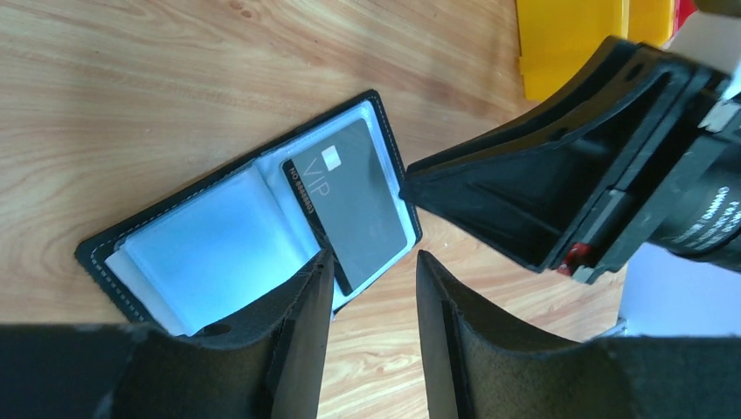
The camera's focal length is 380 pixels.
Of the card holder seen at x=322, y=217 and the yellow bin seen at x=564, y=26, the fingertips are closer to the card holder.
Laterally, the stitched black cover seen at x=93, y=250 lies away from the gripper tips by 10.0 cm left.
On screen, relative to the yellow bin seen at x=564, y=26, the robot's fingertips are lower.
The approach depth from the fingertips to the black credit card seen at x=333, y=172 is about 5.6 cm.
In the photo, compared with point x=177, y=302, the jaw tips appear higher.
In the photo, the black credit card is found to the left of the gripper.
